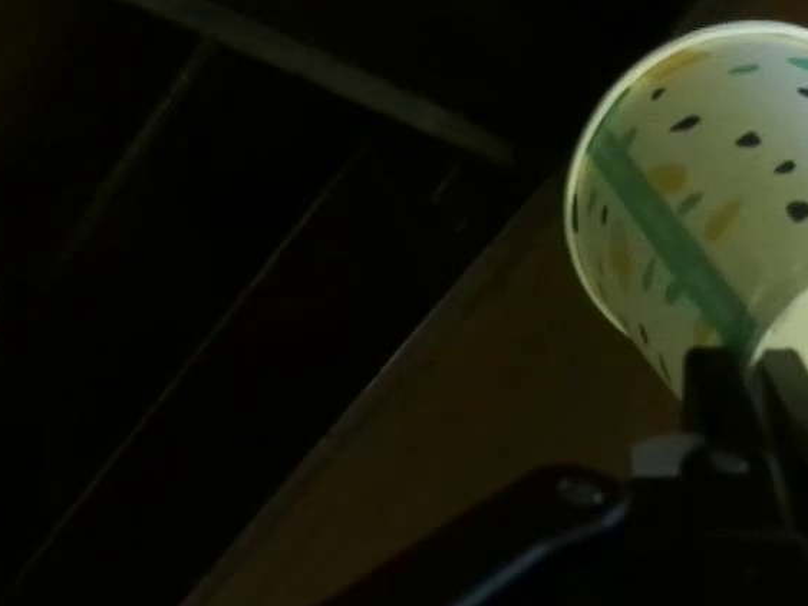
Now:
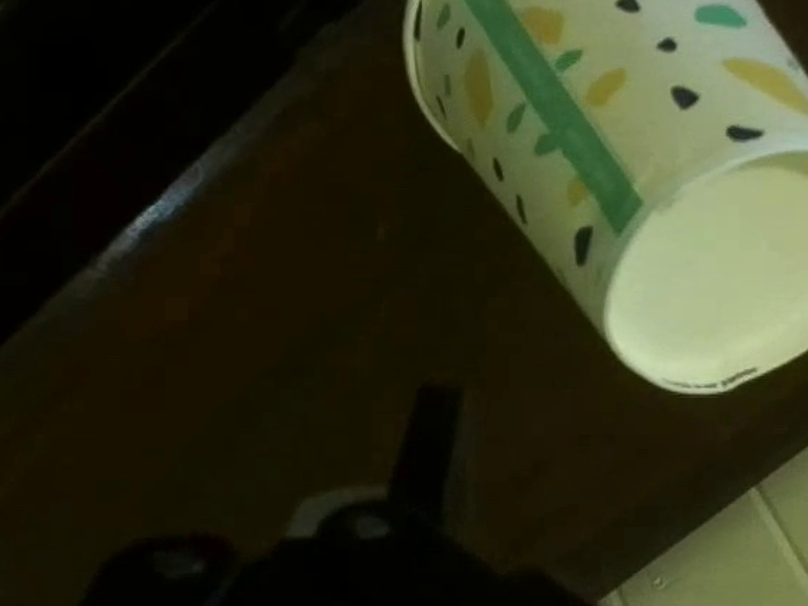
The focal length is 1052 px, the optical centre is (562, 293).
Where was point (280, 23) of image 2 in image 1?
[431, 189]
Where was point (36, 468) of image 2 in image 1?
[295, 593]
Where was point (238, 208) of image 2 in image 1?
[442, 371]
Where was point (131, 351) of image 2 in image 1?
[364, 492]
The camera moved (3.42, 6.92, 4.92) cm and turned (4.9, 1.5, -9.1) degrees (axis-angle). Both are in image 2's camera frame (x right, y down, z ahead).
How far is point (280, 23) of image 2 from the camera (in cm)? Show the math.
Same point in image 1: (431, 189)
Lens distortion: small
Without the rotation = (431, 189) rotated by (-4.9, -1.5, 9.1) degrees = (415, 257)
Disparity in y = 257 - 23 = 234 px
Pixels from centre = 257 - 293 = -36 px
Depth = (focal length * move down - pixels from centre * move ahead) / disparity = (1052 * 6.92 - (-36) * 4.92) / 234 = (7279.84 - (-177.12)) / 234 = 7456.96 / 234 = 31.9 cm
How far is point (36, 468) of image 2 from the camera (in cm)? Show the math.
Same point in image 1: (295, 593)
Lens distortion: small
Without the rotation = (295, 593) rotated by (-4.9, -1.5, 9.1) degrees = (205, 645)
Disparity in y = 645 - 468 = 177 px
Pixels from centre = 645 - 293 = 352 px
Depth = (focal length * move down - pixels from centre * move ahead) / disparity = (1052 * 6.92 - 352 * 4.92) / 177 = (7279.84 - 1731.84) / 177 = 5548 / 177 = 31.3 cm
